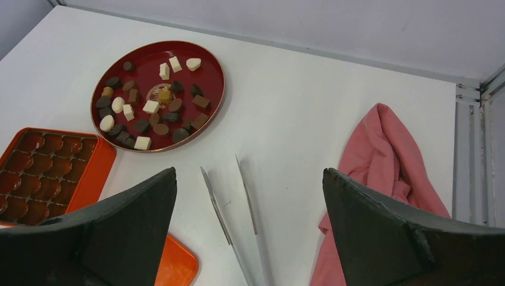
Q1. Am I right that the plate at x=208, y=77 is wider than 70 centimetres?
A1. No

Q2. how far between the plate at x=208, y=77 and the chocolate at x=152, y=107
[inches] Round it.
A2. 6 inches

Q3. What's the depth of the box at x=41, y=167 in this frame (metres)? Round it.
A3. 0.49 metres

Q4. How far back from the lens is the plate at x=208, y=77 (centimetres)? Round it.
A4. 59 centimetres

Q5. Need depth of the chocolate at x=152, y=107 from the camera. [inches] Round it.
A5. 22 inches

